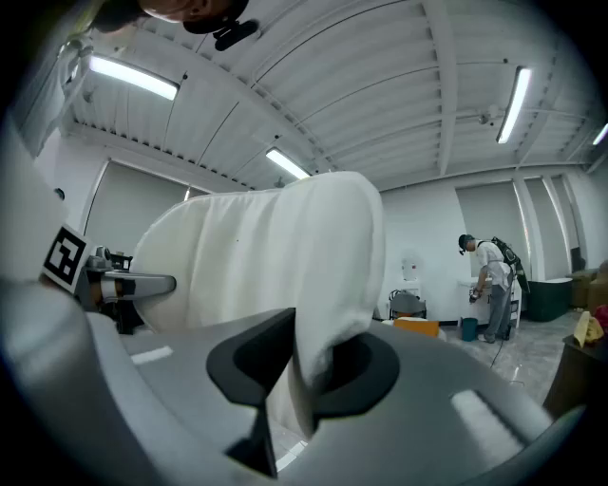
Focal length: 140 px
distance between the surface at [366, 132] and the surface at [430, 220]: 1.92 meters.
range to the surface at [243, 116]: 1.39 meters.
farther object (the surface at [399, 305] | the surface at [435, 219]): The surface at [435, 219].
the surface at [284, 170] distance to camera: 2.56 meters.
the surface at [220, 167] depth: 2.36 meters.
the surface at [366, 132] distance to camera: 1.62 meters.
